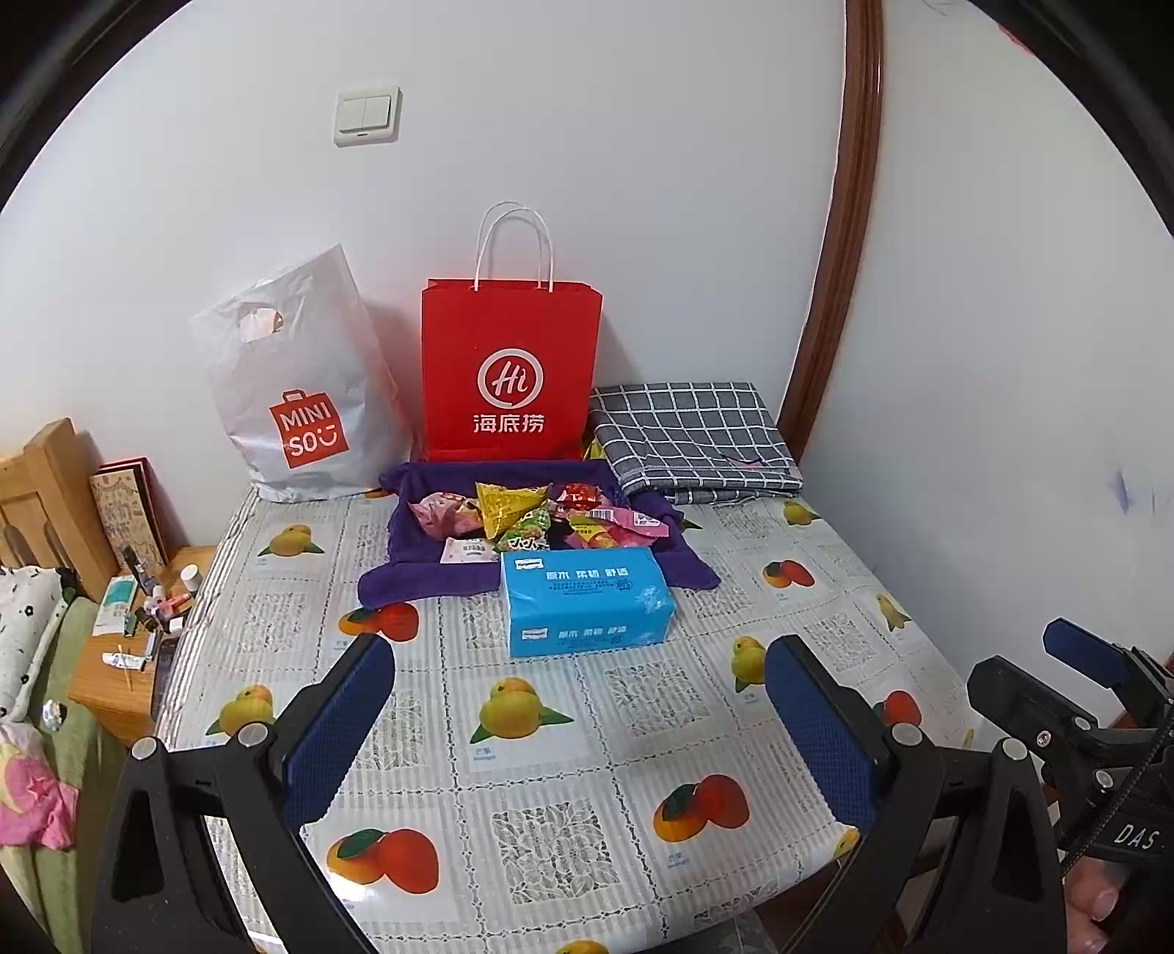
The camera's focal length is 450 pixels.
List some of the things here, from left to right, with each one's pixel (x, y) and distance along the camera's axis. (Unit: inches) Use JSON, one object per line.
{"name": "white plastic bag", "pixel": [303, 386], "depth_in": 17.6}
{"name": "purple cloth", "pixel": [414, 570], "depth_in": 17.0}
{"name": "yellow snack packet", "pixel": [501, 507], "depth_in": 19.9}
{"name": "red paper bag", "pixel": [508, 366], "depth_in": 21.7}
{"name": "green snack packet", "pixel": [529, 533], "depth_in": 19.2}
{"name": "blue tissue pack", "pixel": [569, 601], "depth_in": 15.5}
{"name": "red snack packet", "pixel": [574, 497], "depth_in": 21.7}
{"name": "yellow snack packet", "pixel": [593, 534], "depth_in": 19.2}
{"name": "pink snack packet", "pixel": [637, 522], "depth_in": 19.1}
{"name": "folded checkered cloth", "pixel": [715, 442], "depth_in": 28.4}

